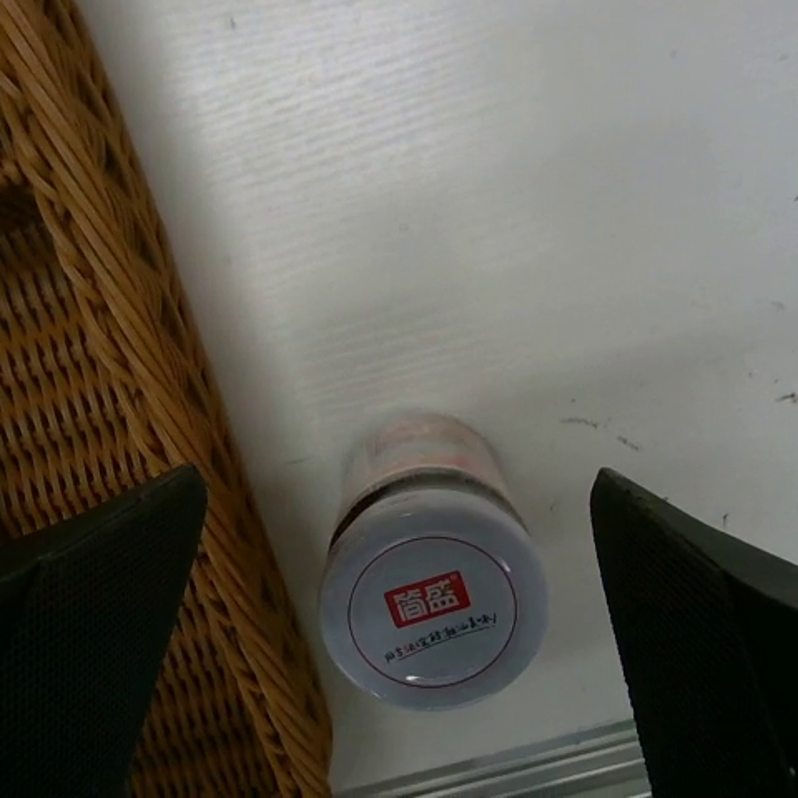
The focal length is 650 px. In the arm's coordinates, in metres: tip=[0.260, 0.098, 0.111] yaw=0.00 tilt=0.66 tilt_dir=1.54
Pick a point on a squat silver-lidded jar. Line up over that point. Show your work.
Squat silver-lidded jar: at (433, 607)
Spot straight below the gripper: (403, 390)
Gap right in the image ≈ 0.009 m
Gap up in the image ≈ -0.038 m
Image right, in the arm's axes = (cos(yaw), sin(yaw)) = (cos(0.00), sin(0.00)) = (1.000, 0.000)
Image up, in the arm's axes = (-sin(yaw), cos(yaw)) = (0.000, 1.000)
Move = gap right · image right + gap up · image up = 0.009 · (1.000, 0.000) + (-0.038) · (0.000, 1.000) = (0.009, -0.038) m
Goal = tip + move = (0.260, 0.098) + (0.009, -0.038) = (0.269, 0.060) m
Distance to move = √(0.009² + (-0.038)²) = 0.039 m
Lined up already (within 0.02 m)? 0.039 ≥ 0.02, so no
